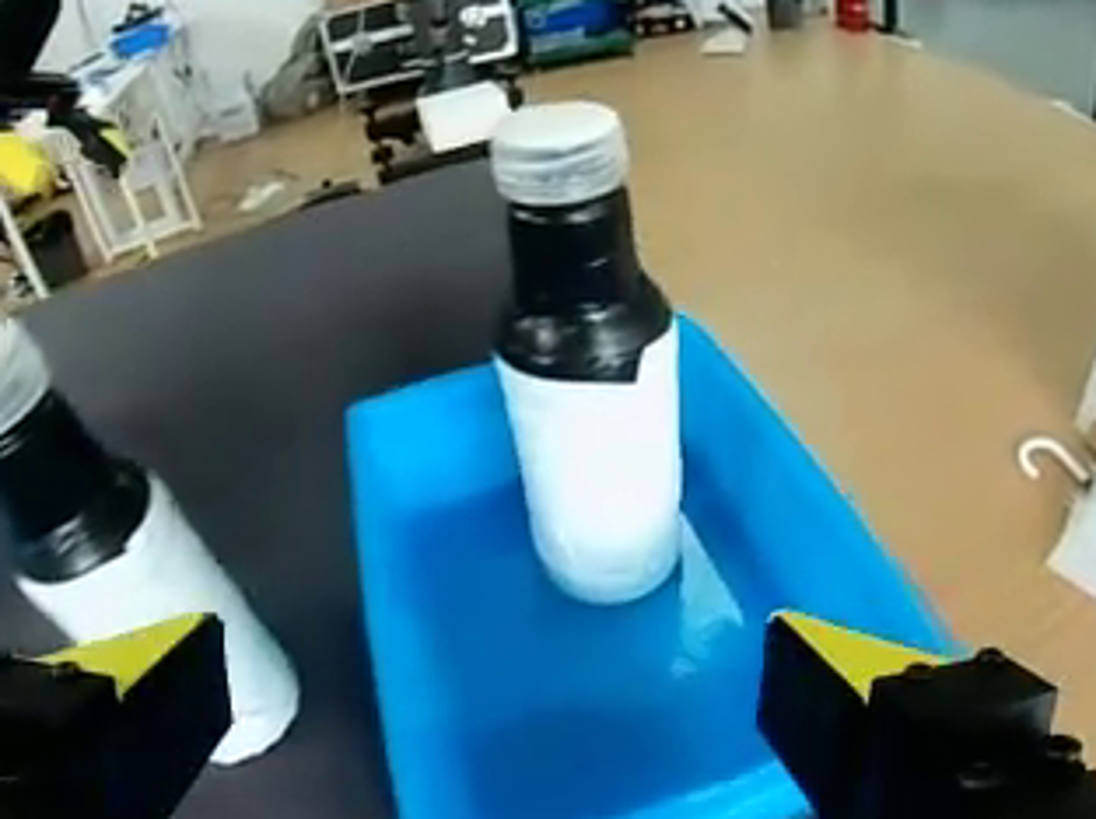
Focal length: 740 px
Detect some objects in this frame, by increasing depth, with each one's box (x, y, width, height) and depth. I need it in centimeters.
1. black and white bottle: [490, 102, 193, 504], 23.2 cm
2. black trash bin: [25, 210, 63, 80], 242.8 cm

